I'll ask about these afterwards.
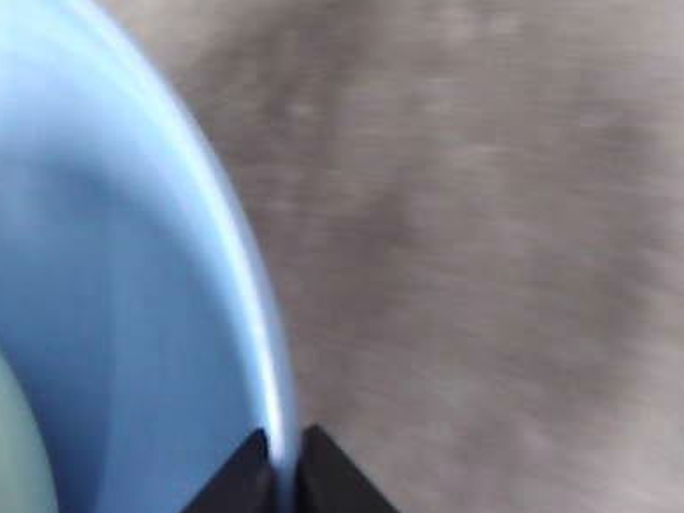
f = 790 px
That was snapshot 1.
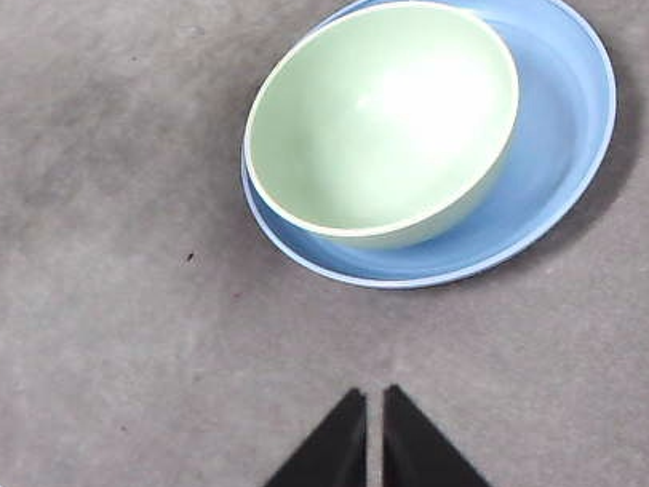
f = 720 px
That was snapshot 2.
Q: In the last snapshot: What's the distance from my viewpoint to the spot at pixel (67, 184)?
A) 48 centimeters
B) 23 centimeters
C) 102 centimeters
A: A
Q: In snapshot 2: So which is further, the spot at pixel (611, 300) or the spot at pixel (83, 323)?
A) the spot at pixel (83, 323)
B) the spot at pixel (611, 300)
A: A
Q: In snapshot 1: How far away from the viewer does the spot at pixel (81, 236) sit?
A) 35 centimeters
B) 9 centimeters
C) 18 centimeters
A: C
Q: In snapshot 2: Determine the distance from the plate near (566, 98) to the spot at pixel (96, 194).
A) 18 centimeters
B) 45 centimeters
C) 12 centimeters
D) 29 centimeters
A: D
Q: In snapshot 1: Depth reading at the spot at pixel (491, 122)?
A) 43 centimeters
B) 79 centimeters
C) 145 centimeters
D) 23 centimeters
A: D
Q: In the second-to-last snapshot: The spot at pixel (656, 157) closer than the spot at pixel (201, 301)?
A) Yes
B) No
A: B
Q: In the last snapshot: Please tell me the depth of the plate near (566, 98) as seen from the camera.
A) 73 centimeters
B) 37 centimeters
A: B
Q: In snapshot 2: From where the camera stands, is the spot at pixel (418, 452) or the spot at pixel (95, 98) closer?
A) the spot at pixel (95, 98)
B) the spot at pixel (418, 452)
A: B
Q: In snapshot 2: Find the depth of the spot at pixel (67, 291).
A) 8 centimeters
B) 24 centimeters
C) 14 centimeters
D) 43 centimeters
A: D
